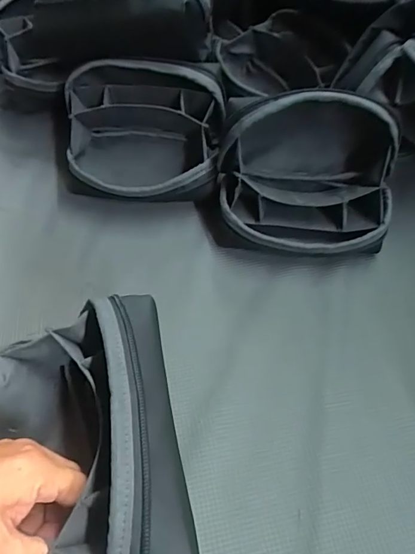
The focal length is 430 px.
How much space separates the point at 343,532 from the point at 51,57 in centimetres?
62.0

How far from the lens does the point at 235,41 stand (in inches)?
20.68

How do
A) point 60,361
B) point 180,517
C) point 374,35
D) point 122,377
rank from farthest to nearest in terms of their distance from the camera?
point 374,35 > point 60,361 > point 122,377 > point 180,517

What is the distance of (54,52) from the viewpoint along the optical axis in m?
0.565

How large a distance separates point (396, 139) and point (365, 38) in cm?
11.1

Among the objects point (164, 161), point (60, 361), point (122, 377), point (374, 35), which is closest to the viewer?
point (122, 377)

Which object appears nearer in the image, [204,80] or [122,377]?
[122,377]

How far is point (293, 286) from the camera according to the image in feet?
1.345

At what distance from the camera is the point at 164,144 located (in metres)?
0.491

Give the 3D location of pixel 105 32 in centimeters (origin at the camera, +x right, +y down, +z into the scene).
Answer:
(-10.5, -25.1, 44.4)

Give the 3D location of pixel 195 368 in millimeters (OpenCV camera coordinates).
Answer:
(-10, 77, 363)

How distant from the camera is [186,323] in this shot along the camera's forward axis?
0.390 meters

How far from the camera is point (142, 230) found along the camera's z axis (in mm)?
467

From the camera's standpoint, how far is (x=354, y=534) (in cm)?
29.2

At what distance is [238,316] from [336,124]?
215 millimetres

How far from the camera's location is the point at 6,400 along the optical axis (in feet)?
0.904

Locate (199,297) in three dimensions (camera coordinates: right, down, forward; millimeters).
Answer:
(-8, 19, 408)

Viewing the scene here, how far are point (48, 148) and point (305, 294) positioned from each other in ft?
1.238

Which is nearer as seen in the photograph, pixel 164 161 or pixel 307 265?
pixel 307 265

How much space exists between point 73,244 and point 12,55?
27.6 centimetres

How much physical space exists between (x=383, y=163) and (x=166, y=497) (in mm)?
336

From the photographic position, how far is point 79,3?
0.405 meters

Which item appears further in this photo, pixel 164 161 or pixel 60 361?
pixel 164 161
